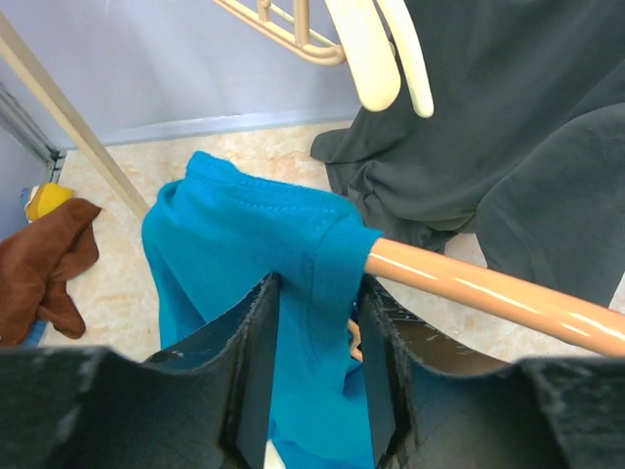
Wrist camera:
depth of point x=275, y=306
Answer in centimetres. It's roughly 11.6 centimetres from the lens.
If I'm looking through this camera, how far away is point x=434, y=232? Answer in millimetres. Somewhere near 583 millimetres.
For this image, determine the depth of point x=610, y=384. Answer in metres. Estimated at 0.032 metres.
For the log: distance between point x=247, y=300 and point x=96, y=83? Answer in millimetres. 742 millimetres or so.
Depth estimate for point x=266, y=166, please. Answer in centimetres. That's 71.0 centimetres.
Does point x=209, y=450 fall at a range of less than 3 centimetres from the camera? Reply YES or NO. NO
